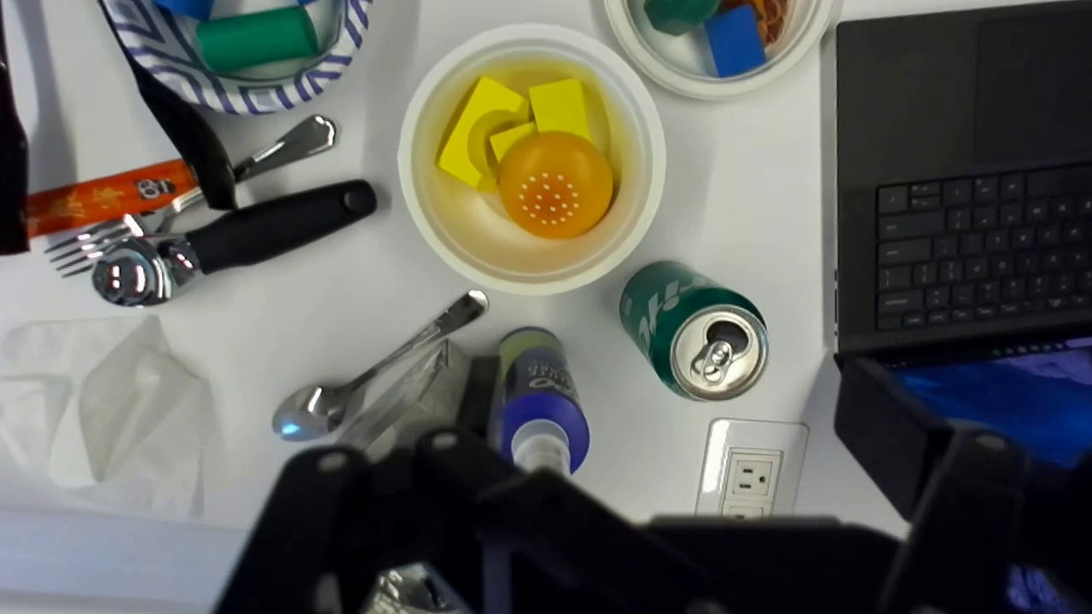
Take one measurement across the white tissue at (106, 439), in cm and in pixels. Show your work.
Actual size ≈ 13.7 cm
Edge pixels: (106, 320), (106, 509)
Apparent size = 509 − 320 = 189 px
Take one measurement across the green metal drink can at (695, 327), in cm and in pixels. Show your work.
Actual size ≈ 6.2 cm
Edge pixels: (665, 384), (718, 284)
Apparent size = √((718 − 665)² + (384 − 284)²) = 113 px
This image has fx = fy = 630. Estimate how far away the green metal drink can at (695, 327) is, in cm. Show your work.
Distance from the camera = focal length × actual size / apparent size = 630 × 6.2 / 113 = 34.6 cm
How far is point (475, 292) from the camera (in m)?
0.438
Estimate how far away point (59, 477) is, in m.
0.391
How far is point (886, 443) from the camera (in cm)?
13.6
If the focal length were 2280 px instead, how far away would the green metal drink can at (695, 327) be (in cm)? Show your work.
Distance from the camera = focal length × actual size / apparent size = 2280 × 6.2 / 113 = 125.1 cm
